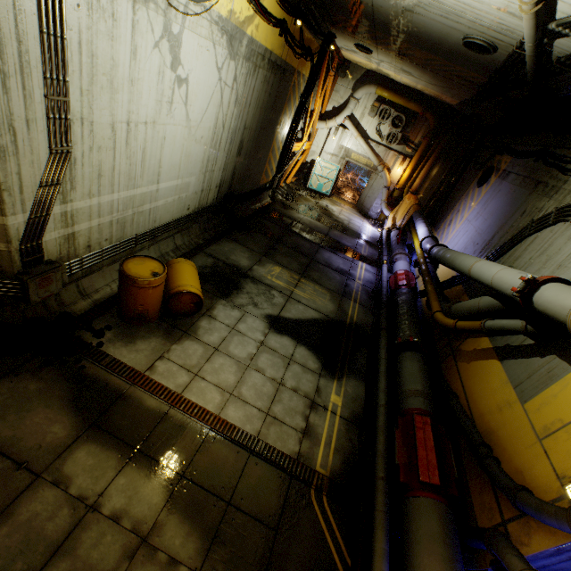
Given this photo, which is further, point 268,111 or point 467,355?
point 268,111

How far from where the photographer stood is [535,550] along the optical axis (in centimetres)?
367

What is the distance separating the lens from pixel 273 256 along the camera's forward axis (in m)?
10.0

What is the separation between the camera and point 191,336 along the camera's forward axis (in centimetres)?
598

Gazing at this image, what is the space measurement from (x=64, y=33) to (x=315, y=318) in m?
7.02

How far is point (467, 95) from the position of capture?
12.0 m

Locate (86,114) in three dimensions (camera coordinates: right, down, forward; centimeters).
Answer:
(-290, -249, 416)

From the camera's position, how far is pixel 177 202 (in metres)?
7.39

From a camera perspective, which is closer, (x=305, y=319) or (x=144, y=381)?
(x=144, y=381)

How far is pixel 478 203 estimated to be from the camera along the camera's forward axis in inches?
411

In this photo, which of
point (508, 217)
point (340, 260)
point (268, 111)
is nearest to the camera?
point (508, 217)

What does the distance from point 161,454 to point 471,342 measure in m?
7.01

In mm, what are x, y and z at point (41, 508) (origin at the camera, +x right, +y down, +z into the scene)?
(-2806, 2560, 3283)

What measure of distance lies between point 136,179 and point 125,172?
1.12 ft

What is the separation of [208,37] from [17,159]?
14.2 feet

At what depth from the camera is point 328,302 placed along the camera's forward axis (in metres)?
8.94

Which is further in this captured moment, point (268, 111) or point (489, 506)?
point (268, 111)

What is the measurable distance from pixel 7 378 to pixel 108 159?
373 cm

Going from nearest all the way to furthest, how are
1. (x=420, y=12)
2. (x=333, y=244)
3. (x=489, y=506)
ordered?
(x=489, y=506) < (x=420, y=12) < (x=333, y=244)

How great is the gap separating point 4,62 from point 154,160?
9.34 feet

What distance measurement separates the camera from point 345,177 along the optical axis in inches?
1049

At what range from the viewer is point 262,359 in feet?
20.3

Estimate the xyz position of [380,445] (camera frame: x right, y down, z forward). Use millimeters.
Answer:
(1736, 2925, 5215)
